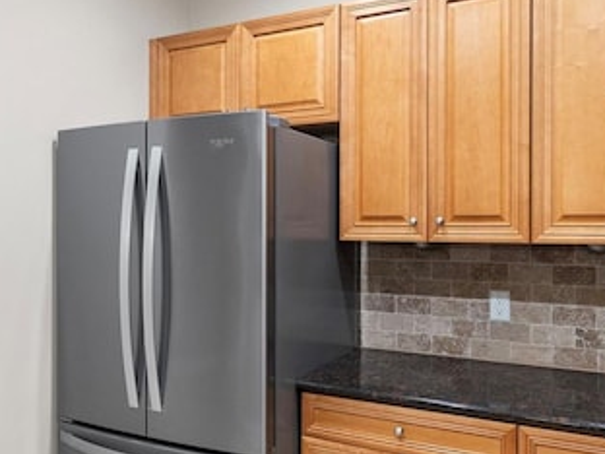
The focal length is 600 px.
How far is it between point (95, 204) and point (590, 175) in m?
1.73

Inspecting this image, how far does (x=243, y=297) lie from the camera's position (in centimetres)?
197

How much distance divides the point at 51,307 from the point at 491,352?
1780 mm

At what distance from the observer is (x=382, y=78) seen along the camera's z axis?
234cm

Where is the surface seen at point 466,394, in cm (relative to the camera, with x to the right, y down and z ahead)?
(53, 54, 191)

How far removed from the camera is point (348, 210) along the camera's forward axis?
2384 millimetres

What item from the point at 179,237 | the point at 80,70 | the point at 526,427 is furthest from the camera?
the point at 80,70

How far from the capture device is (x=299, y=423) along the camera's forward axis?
6.83ft

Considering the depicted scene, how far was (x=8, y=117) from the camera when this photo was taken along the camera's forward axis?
223 centimetres

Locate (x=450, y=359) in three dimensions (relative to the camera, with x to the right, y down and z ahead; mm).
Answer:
(615, 556, 2476)

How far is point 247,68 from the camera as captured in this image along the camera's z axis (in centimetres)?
265

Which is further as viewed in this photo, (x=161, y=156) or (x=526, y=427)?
(x=161, y=156)

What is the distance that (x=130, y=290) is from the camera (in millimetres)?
2132

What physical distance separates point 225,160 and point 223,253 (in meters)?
0.31

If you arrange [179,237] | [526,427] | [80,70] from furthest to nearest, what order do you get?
1. [80,70]
2. [179,237]
3. [526,427]

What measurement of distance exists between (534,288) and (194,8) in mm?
2196

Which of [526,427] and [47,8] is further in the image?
[47,8]

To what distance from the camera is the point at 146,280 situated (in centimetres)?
210

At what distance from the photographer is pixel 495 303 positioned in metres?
2.45

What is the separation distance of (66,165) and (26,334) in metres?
0.66

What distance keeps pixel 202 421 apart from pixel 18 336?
2.61ft

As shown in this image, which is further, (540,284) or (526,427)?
(540,284)

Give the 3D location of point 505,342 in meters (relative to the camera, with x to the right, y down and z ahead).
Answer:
(0.82, 0.47, 2.42)
